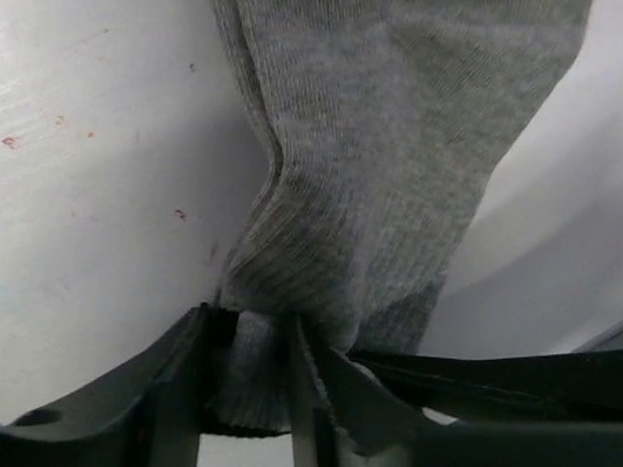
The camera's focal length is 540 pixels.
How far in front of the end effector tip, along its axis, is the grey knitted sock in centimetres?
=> About 4.5 centimetres.
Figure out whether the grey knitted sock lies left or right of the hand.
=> Right.
